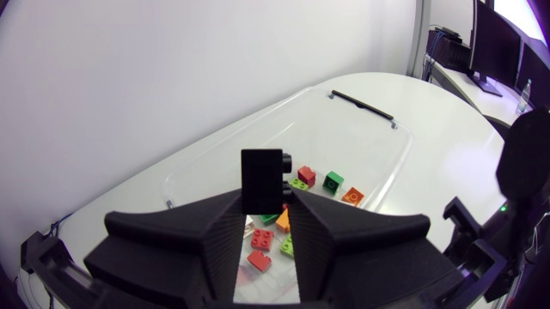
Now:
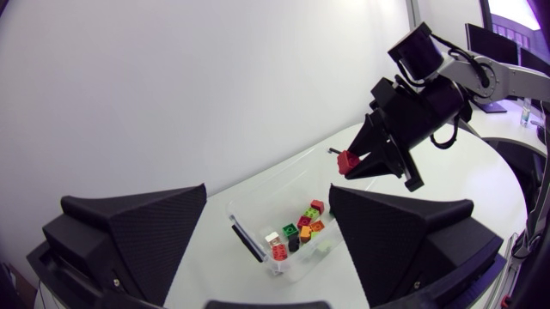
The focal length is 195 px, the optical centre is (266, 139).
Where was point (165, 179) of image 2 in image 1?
[104, 140]
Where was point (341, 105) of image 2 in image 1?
[332, 49]
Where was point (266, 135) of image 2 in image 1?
[236, 75]
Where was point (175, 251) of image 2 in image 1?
on the gripper
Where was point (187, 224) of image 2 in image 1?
on the gripper
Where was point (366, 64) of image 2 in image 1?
[364, 9]
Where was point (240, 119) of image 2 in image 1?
[200, 53]
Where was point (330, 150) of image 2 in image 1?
[332, 94]
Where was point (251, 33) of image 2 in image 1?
out of view
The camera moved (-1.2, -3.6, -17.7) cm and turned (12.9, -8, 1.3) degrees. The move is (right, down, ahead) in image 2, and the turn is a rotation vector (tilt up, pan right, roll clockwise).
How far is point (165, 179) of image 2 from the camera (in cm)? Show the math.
In image 1: (104, 140)
Lens distortion: too large to triangulate
Estimated depth: about 58.5 cm
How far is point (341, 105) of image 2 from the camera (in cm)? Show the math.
In image 1: (332, 49)
Lens distortion: too large to triangulate
Estimated depth: about 83.5 cm
